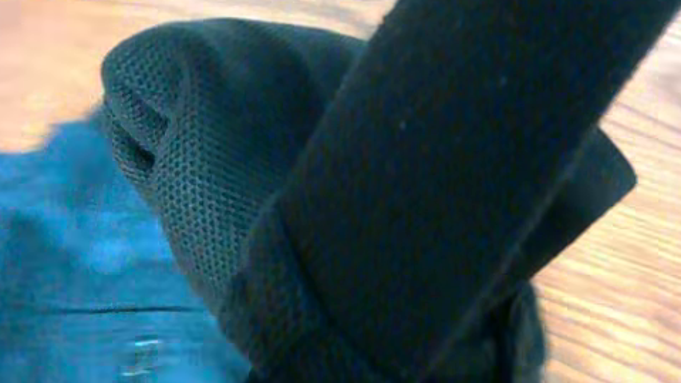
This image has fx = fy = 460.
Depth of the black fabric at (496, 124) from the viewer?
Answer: 0.056 m.
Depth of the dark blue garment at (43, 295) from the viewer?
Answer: 0.293 m.
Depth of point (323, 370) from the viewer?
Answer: 0.061 m.
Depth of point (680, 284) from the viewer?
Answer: 0.302 m.
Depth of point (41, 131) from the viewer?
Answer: 0.350 m.
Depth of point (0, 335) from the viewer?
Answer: 0.283 m.
